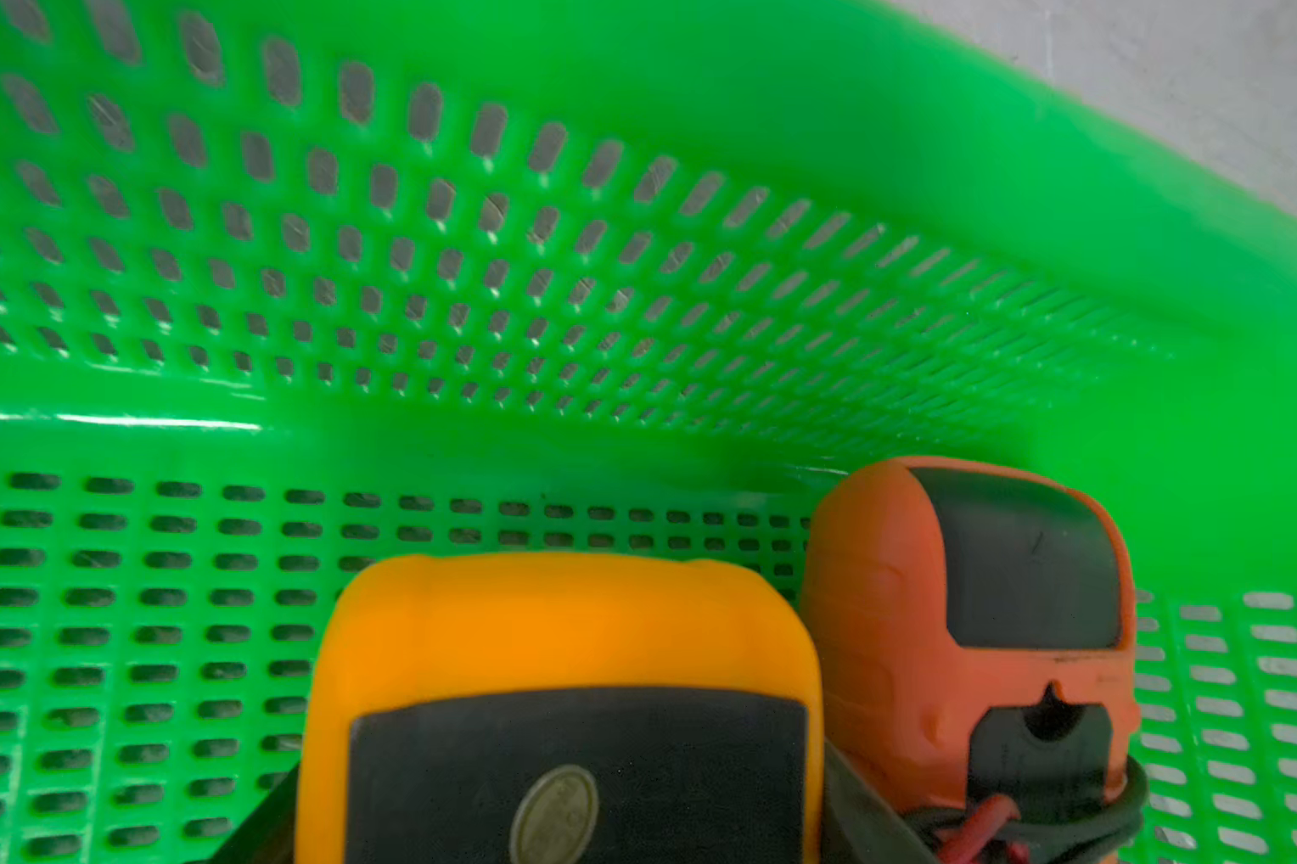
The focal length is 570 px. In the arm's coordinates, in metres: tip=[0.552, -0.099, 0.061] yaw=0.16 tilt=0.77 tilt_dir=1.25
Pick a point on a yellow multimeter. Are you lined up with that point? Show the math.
Yellow multimeter: pixel (563, 763)
Spot straight below the gripper: (566, 777)
Error right in the image: about -0.013 m
Error up in the image: about 0.010 m
Image right, in the arm's axes = (cos(yaw), sin(yaw)) = (cos(0.16), sin(0.16)) = (0.987, 0.159)
Image up, in the arm's axes = (-sin(yaw), cos(yaw)) = (-0.159, 0.987)
Move = error right * image right + error up * image up = -0.013 * (0.987, 0.159) + 0.010 * (-0.159, 0.987) = (-0.014, 0.008) m
New position = tip + move = (0.552, -0.099) + (-0.014, 0.008) = (0.538, -0.091) m
Distance to move = sqrt((-0.014)^2 + 0.008^2) = 0.016 m
Lined up (within 0.02 m)? 0.016 < 0.02, so yes
